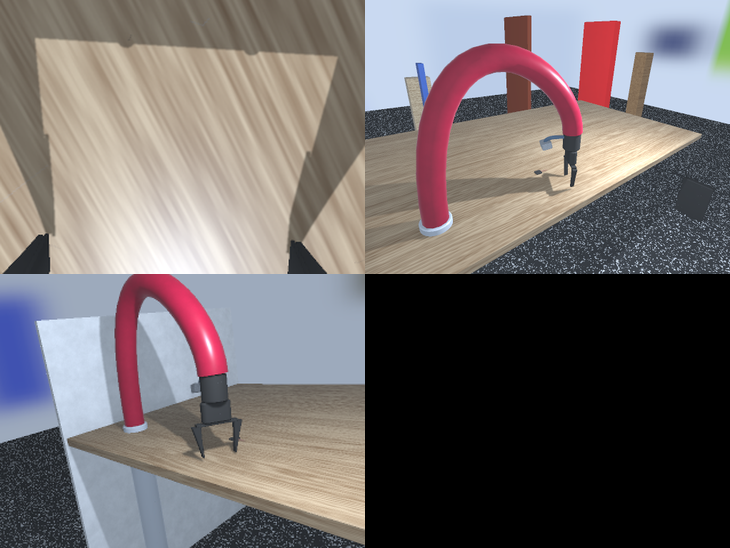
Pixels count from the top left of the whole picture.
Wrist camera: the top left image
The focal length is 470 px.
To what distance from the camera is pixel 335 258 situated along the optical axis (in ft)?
0.579

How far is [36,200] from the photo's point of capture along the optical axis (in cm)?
17.2

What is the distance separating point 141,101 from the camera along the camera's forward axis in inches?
6.29

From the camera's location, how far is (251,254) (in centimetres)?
17.7

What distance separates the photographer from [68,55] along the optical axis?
0.155m

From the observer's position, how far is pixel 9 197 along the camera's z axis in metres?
0.172

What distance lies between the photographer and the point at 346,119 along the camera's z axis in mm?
160

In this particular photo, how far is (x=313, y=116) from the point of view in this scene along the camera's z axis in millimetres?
160

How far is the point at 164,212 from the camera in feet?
0.566
